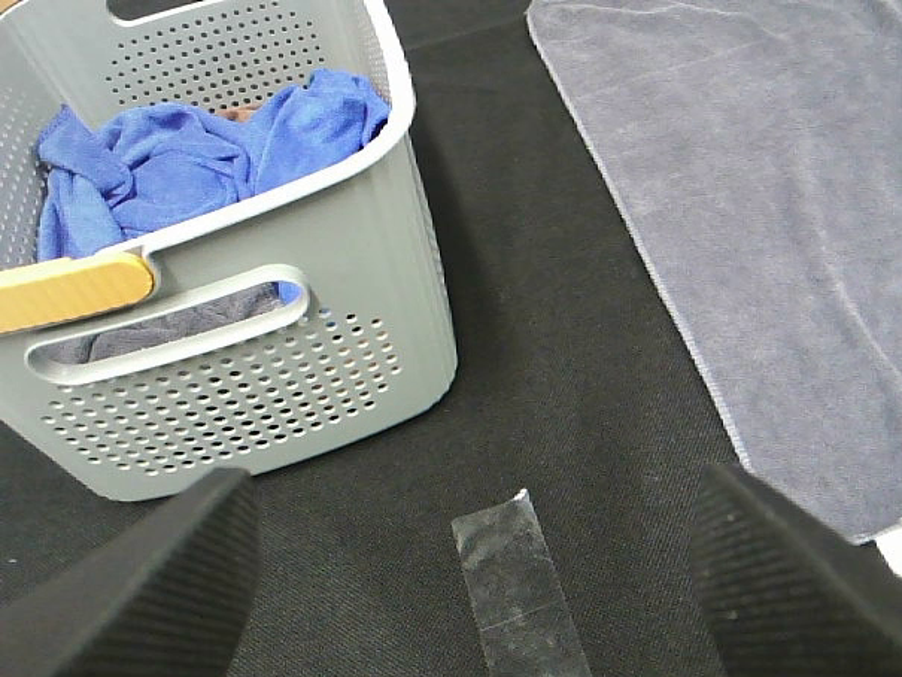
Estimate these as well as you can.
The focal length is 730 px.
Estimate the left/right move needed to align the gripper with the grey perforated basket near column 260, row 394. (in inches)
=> My estimate is 4.1 in left.
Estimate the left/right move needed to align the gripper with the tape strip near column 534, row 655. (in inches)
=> My estimate is 1.2 in right.
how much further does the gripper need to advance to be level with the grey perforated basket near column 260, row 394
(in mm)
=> 234 mm.
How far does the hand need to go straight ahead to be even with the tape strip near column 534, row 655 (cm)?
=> 16.7 cm from the fingertips.
